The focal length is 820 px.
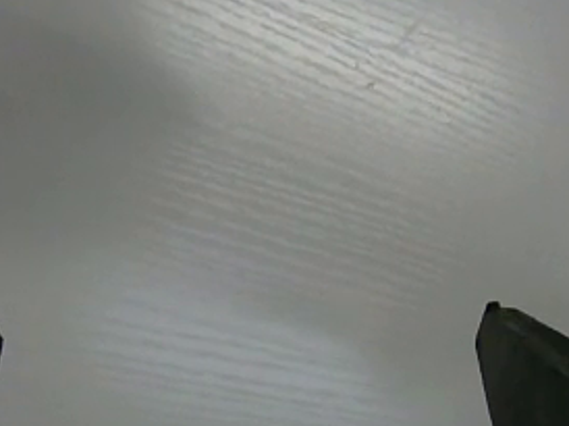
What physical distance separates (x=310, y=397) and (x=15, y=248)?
0.118 metres

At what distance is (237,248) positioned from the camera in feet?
0.863

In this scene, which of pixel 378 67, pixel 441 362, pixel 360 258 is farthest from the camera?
pixel 441 362

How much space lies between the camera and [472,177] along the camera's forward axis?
0.282 meters

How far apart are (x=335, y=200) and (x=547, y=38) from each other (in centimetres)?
8.9

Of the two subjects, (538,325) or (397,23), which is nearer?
(538,325)

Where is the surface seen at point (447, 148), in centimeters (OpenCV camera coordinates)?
(5.5, -2.2, 27.5)

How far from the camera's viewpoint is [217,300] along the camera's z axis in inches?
10.53

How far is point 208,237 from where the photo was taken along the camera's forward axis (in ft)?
0.847

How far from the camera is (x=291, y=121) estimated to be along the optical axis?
254 mm

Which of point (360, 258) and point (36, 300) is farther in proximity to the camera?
point (360, 258)

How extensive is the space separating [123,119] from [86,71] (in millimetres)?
17

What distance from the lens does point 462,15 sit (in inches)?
10.19

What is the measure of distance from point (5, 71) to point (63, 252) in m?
0.057

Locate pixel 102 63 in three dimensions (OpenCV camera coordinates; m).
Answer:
(-0.051, -0.042, 0.229)

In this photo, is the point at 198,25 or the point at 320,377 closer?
the point at 198,25

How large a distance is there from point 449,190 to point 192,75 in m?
0.099

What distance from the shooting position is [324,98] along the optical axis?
25.4cm

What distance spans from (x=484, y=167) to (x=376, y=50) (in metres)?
0.060

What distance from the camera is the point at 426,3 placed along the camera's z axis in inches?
9.97

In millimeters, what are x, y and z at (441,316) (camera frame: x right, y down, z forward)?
(57, 38, 299)

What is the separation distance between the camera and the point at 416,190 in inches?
10.89

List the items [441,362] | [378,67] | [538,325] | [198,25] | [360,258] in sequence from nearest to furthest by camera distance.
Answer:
[538,325] < [198,25] < [378,67] < [360,258] < [441,362]
